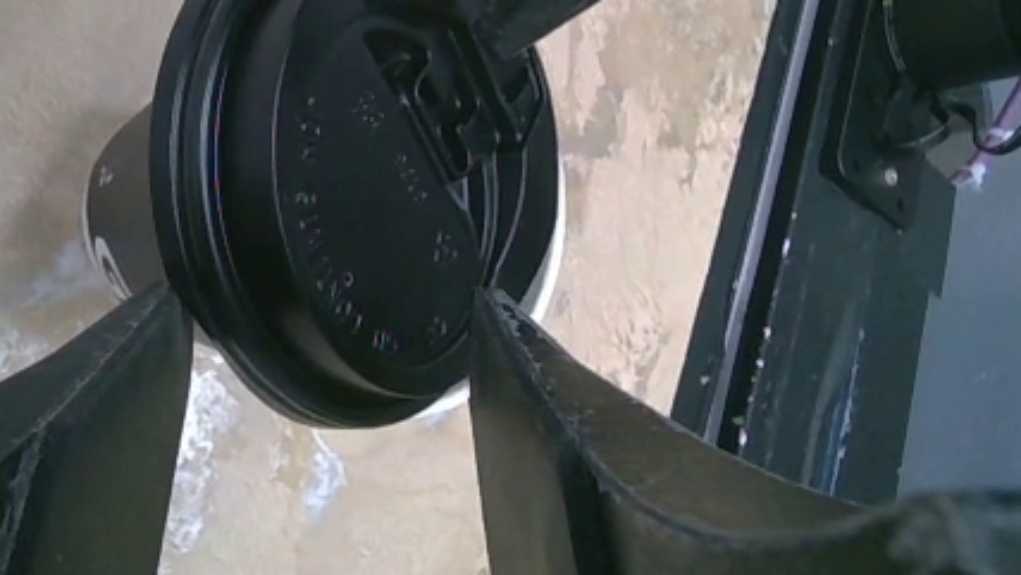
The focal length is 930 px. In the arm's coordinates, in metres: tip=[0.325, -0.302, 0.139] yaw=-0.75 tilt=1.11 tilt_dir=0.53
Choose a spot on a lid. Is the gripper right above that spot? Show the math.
Lid: pixel (354, 165)
Spot straight below the gripper: (326, 304)
Gap right in the image ≈ 0.003 m
Gap up in the image ≈ 0.022 m
Image right, in the arm's axes = (cos(yaw), sin(yaw)) = (cos(-0.75), sin(-0.75)) = (0.732, -0.682)
Image up, in the arm's axes = (-sin(yaw), cos(yaw)) = (0.682, 0.732)
Move = gap right * image right + gap up * image up = 0.003 * (0.732, -0.682) + 0.022 * (0.682, 0.732) = (0.017, 0.014) m
Target = tip + move = (0.325, -0.302) + (0.017, 0.014) = (0.342, -0.288) m
Length of the move = sqrt(0.017^2 + 0.014^2) = 0.022 m
Lined up (within 0.02 m)? 0.022 >= 0.02, so no
